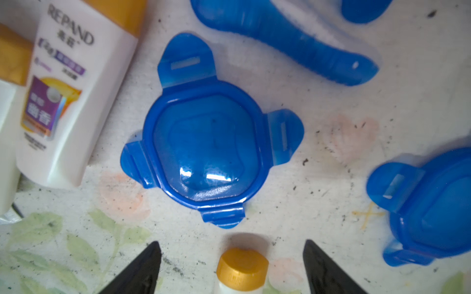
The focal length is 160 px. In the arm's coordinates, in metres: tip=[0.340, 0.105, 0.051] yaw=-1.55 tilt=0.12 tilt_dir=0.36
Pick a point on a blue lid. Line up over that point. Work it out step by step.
Blue lid: pixel (205, 151)
Where the gripper would land: (234, 207)
Error right in the image ≈ -0.020 m
Error up in the image ≈ 0.042 m
Image right, in the arm's axes = (cos(yaw), sin(yaw)) = (cos(-1.55), sin(-1.55)) = (0.021, -1.000)
Image up, in the arm's axes = (-sin(yaw), cos(yaw)) = (1.000, 0.021)
Move = error right * image right + error up * image up = -0.020 * (0.021, -1.000) + 0.042 * (1.000, 0.021) = (0.042, 0.021) m
Target = tip + move = (0.340, 0.105) + (0.042, 0.021) = (0.382, 0.126) m
Distance to move = sqrt(0.042^2 + 0.021^2) = 0.047 m
Lined up before moving (within 0.02 m)? 0.047 >= 0.02, so no
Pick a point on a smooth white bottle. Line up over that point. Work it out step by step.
Smooth white bottle: pixel (87, 35)
Where the gripper would land: (234, 207)
Error right in the image ≈ -0.072 m
Error up in the image ≈ 0.104 m
Image right, in the arm's axes = (cos(yaw), sin(yaw)) = (cos(-1.55), sin(-1.55)) = (0.021, -1.000)
Image up, in the arm's axes = (-sin(yaw), cos(yaw)) = (1.000, 0.021)
Move = error right * image right + error up * image up = -0.072 * (0.021, -1.000) + 0.104 * (1.000, 0.021) = (0.102, 0.074) m
Target = tip + move = (0.340, 0.105) + (0.102, 0.074) = (0.442, 0.179) m
Distance to move = sqrt(0.102^2 + 0.074^2) = 0.126 m
Lined up before moving (within 0.02 m)? 0.126 >= 0.02, so no
